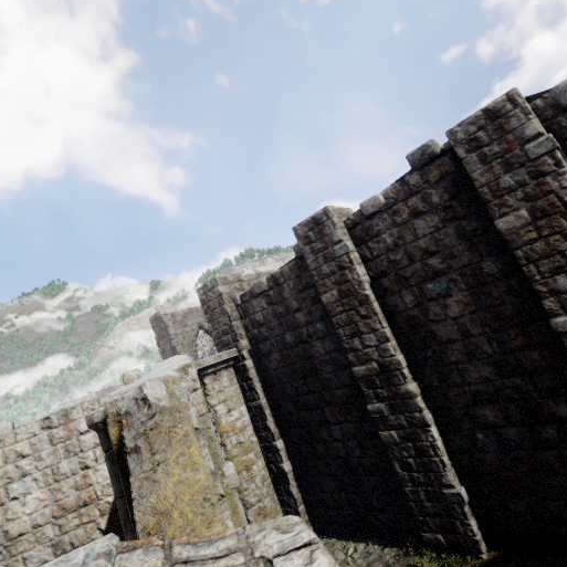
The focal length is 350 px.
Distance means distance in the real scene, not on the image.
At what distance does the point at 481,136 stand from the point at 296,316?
628 cm

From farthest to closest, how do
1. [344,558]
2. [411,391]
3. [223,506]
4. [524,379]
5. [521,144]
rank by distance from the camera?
[344,558]
[411,391]
[524,379]
[521,144]
[223,506]

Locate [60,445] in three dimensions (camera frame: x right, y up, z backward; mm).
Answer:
(-5629, -4091, -8784)

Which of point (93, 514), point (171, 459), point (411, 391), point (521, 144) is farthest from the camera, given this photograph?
point (93, 514)

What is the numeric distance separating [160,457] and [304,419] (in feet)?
26.6

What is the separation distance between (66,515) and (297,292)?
8.06m

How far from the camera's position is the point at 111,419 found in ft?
15.3

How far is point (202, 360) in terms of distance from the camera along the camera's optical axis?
1042 centimetres

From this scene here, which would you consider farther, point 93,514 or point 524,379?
point 93,514

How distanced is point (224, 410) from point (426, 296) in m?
6.58

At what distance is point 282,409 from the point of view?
1131cm

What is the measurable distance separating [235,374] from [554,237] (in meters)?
9.32

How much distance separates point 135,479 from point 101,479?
7363 millimetres

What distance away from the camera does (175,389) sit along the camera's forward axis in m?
3.70

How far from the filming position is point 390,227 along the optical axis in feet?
27.7

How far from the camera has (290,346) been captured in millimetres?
10820

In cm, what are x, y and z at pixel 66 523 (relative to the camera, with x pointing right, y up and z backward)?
(-527, -583, -851)

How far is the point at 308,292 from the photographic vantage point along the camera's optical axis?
1014cm

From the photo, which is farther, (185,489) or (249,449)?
(249,449)

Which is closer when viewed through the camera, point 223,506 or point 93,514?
point 223,506

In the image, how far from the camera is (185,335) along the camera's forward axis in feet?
75.4

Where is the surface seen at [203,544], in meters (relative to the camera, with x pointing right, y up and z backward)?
(-0.38, -1.24, -1.69)

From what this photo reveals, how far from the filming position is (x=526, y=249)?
655cm
